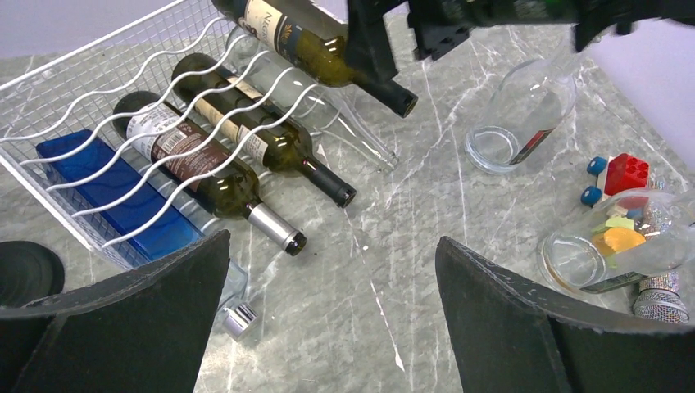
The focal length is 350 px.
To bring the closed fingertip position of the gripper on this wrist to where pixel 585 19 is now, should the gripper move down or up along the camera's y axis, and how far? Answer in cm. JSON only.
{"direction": "up", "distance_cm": 11.8}

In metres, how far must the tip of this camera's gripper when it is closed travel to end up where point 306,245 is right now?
0.313

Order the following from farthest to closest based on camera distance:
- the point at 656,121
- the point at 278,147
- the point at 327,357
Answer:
the point at 656,121
the point at 278,147
the point at 327,357

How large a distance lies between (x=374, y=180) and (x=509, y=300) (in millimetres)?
431

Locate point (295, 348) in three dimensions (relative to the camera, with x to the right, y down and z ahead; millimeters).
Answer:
(-57, 168, 396)

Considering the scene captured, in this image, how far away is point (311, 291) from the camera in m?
0.428

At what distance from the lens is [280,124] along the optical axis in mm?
451

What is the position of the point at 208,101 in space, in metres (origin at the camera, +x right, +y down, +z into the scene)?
(-0.177, -0.124, 0.452)

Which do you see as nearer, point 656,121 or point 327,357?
point 327,357

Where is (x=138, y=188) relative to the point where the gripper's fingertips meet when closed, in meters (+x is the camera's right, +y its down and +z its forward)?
(-0.202, -0.028, 0.204)

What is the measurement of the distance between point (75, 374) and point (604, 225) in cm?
44.9

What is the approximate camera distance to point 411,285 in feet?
1.465

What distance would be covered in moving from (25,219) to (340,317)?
0.403 meters

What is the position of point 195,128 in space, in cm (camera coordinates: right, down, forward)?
(-18.4, -8.5, 43.0)

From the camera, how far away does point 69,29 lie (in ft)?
1.777

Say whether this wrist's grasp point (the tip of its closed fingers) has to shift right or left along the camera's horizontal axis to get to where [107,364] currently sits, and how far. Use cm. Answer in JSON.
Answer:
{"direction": "left", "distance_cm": 4.2}

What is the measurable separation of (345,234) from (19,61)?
573 millimetres

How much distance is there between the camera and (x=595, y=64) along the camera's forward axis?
2.324 feet

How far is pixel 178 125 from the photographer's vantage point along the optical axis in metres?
0.423

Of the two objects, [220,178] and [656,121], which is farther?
[656,121]

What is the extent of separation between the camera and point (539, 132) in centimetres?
44.9

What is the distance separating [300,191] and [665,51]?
2.283 feet

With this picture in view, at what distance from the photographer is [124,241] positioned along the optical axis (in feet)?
1.152

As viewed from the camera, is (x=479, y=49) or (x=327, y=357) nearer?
(x=327, y=357)

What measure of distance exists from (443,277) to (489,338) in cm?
4.2

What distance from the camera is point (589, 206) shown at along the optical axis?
0.538 metres

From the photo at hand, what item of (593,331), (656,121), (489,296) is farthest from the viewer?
(656,121)
